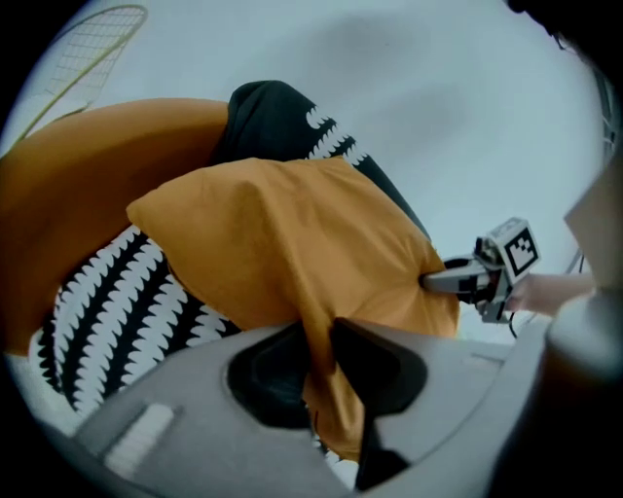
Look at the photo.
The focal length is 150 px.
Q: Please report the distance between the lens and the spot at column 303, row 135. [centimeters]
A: 31.6 centimeters.
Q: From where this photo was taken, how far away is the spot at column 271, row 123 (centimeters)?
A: 28.6 centimeters.
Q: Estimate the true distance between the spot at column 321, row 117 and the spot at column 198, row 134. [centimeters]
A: 30.0 centimeters.
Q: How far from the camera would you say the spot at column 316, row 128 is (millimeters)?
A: 317 millimeters.
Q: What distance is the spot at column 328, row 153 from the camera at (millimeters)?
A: 344 millimeters.
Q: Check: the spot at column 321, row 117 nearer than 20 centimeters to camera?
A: No.
